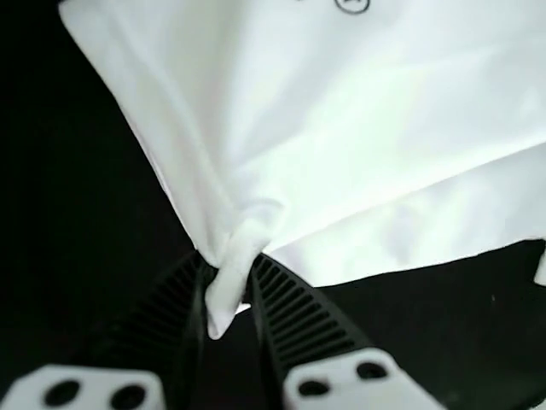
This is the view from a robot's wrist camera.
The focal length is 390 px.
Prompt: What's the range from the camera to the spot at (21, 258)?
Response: 183 millimetres from the camera.

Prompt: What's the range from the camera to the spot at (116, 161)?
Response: 163 millimetres from the camera.

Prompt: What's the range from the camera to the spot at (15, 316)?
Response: 198 millimetres from the camera.

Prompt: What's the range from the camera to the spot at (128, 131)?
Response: 158 millimetres from the camera.

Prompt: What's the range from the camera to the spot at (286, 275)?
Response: 124 millimetres from the camera.

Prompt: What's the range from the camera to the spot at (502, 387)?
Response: 219 millimetres from the camera.

